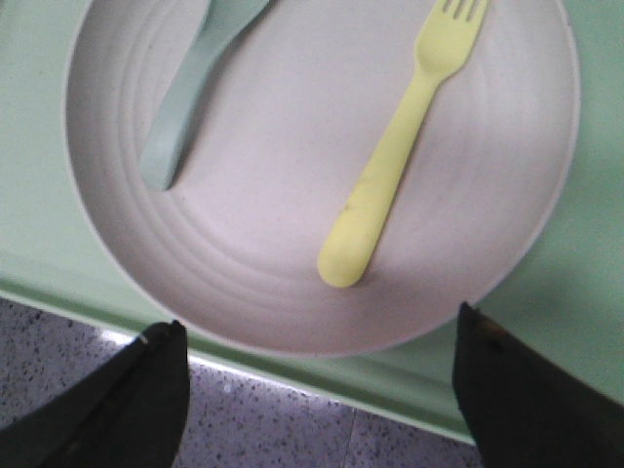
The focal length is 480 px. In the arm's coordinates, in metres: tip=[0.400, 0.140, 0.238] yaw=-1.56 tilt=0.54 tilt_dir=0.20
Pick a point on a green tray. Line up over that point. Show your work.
Green tray: at (560, 301)
Where the gripper would land: (343, 333)
Offset right in the picture ≈ 0.097 m
Offset up in the picture ≈ 0.012 m
Picture right, in the arm's axes = (cos(yaw), sin(yaw)) = (cos(-1.56), sin(-1.56)) = (0.011, -1.000)
Picture up, in the arm's axes = (-sin(yaw), cos(yaw)) = (1.000, 0.011)
Move = offset right × picture right + offset up × picture up = 0.097 × (0.011, -1.000) + 0.012 × (1.000, 0.011) = (0.013, -0.097) m
Target = tip + move = (0.400, 0.140) + (0.013, -0.097) = (0.413, 0.043) m
Length of the move = √(0.013² + (-0.097)²) = 0.098 m
Lined up to begin with (within 0.02 m)? 0.098 ≥ 0.02, so no
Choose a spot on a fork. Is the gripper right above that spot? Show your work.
Fork: at (445, 41)
Where the gripper would land: (343, 333)
Offset right in the picture ≈ 0.052 m
Offset up in the picture ≈ 0.137 m
Picture right, in the arm's axes = (cos(yaw), sin(yaw)) = (cos(-1.56), sin(-1.56)) = (0.011, -1.000)
Picture up, in the arm's axes = (-sin(yaw), cos(yaw)) = (1.000, 0.011)
Move = offset right × picture right + offset up × picture up = 0.052 × (0.011, -1.000) + 0.137 × (1.000, 0.011) = (0.138, -0.050) m
Target = tip + move = (0.400, 0.140) + (0.138, -0.050) = (0.538, 0.090) m
Length of the move = √(0.138² + (-0.050)²) = 0.147 m
Lined up (within 0.02 m)? 0.147 ≥ 0.02, so no
